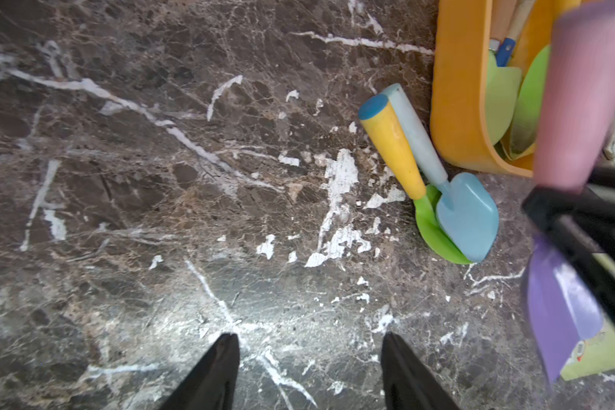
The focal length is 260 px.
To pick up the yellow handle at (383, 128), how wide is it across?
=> Somewhere near 2.2 cm.
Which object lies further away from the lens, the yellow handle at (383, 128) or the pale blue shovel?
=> The more distant is the pale blue shovel.
